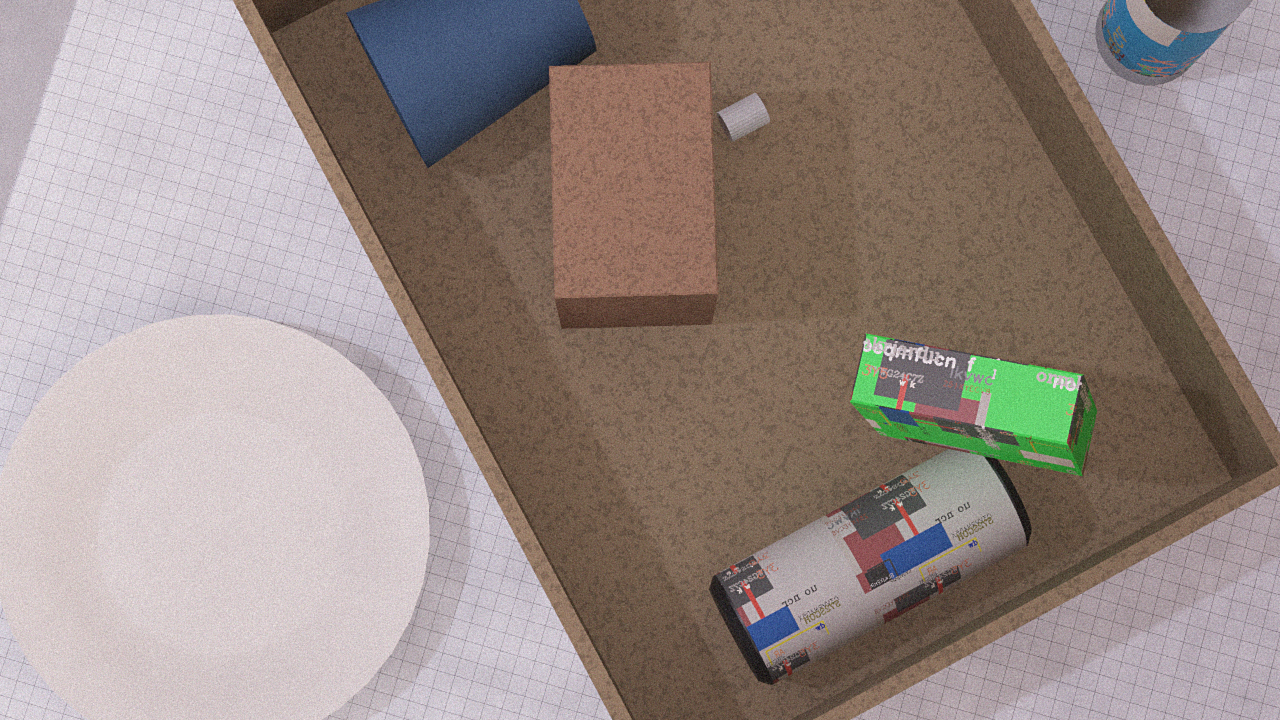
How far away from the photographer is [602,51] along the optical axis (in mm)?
1007

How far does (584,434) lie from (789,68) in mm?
193

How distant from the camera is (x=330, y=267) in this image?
3.269ft

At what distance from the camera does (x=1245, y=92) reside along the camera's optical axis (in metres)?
1.01

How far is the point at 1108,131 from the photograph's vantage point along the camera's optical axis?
100.5 cm

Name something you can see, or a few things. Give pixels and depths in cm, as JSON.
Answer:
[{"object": "plate", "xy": [211, 526], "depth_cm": 97.7}, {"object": "cup", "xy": [466, 60], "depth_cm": 93.5}]

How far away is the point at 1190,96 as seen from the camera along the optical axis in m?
1.01

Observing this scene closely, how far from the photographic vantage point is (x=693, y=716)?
0.97 metres

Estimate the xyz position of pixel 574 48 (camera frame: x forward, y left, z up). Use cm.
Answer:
(95.5, 2.9, 13.6)

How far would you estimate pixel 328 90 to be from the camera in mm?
1004

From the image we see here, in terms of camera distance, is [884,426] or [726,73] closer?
[884,426]

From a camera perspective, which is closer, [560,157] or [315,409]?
[560,157]

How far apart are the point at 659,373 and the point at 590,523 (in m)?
0.07

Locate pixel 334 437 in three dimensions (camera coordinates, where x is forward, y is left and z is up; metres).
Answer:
(0.977, 0.136, -0.035)

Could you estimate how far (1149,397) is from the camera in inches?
38.83

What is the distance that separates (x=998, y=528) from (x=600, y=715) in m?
0.19

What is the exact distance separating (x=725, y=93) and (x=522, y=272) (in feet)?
0.41
